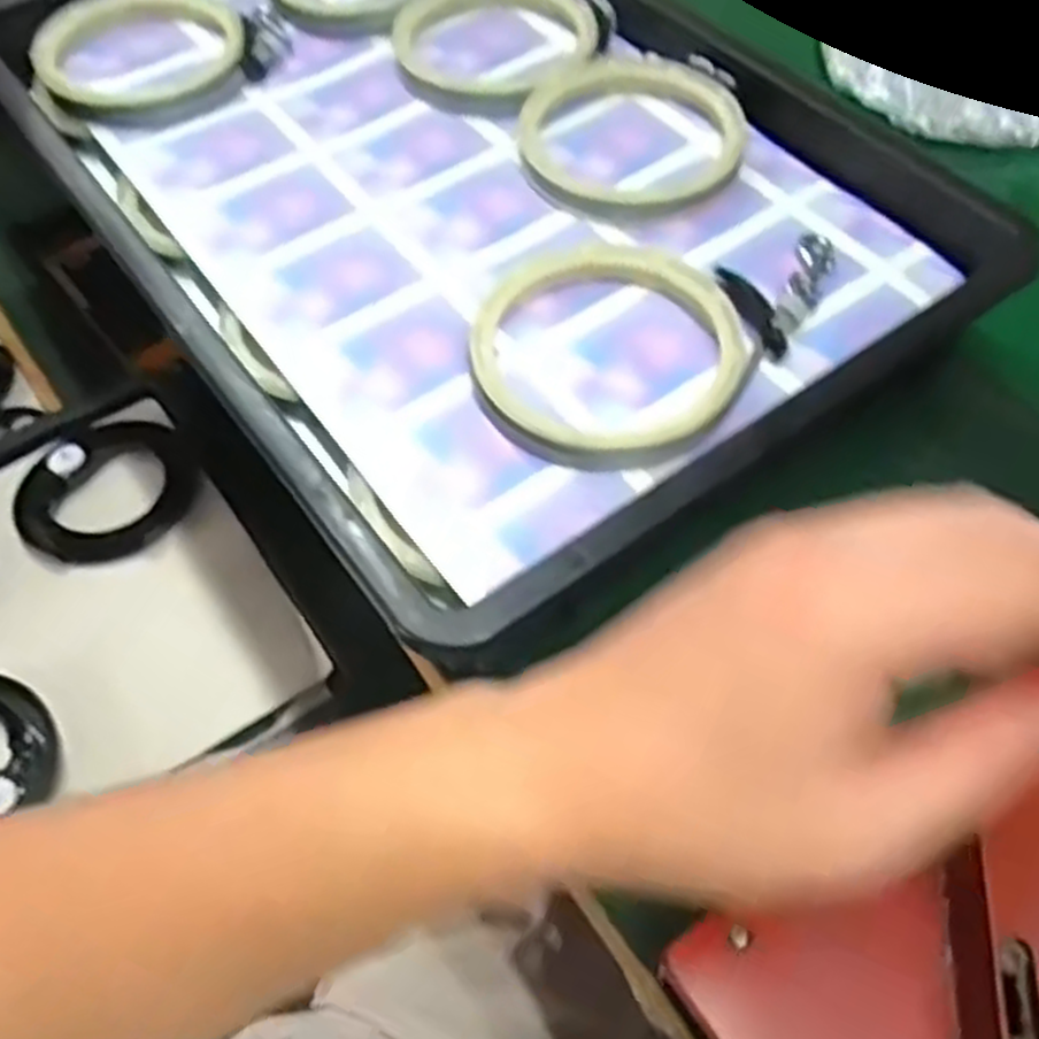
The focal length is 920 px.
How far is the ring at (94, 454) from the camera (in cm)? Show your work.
Opposite edges: (16, 493), (195, 493)
Physical span ≈ 13.9 cm
Span in the image = 195 - 16 = 179 px
Depth = focal length · physical span / span in the image = 920 · 13.9 / 179 = 71.4 cm
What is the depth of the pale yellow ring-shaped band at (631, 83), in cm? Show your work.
Opposite edges: (515, 135), (747, 135)
Physical span ≈ 13.0 cm
Span in the image = 747 - 515 = 232 px
Depth = focal length · physical span / span in the image = 920 · 13.0 / 232 = 51.6 cm
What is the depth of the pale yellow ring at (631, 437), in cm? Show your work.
Opposite edges: (468, 351), (754, 351)
Physical span ≈ 13.3 cm
Span in the image = 754 - 468 = 286 px
Depth = focal length · physical span / span in the image = 920 · 13.3 / 286 = 42.8 cm
